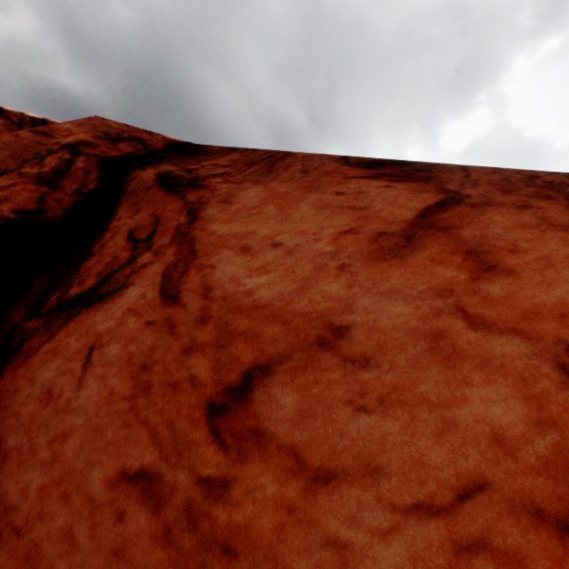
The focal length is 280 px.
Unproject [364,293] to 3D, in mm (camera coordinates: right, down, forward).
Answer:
(788, 91, 2785)

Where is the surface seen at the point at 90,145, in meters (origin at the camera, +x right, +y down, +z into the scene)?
(-3.33, -2.38, 4.88)

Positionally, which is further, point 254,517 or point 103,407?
point 103,407

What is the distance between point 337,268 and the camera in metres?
3.03

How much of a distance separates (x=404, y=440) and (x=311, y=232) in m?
2.30

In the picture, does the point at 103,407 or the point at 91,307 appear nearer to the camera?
the point at 103,407

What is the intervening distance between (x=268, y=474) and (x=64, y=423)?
7.50ft

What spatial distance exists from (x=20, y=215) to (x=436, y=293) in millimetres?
5830

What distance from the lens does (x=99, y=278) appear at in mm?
4051

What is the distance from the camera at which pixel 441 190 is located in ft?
11.6

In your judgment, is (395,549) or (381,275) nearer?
(395,549)

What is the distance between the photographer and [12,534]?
2.46 metres

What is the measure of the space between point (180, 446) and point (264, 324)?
124cm

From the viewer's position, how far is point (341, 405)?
2207 mm

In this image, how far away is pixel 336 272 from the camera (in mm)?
3000

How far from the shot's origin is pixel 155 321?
322 centimetres

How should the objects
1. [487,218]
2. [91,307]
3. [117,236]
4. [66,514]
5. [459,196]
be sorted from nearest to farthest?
1. [66,514]
2. [487,218]
3. [459,196]
4. [91,307]
5. [117,236]

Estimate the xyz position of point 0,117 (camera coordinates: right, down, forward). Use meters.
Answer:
(-5.99, -3.52, 6.00)

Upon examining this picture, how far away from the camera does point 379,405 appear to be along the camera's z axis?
2.16 metres

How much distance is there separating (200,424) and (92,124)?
221 inches

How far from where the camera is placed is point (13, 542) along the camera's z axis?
2424mm

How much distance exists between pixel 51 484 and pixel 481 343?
157 inches

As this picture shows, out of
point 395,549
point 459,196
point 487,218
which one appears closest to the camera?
point 395,549
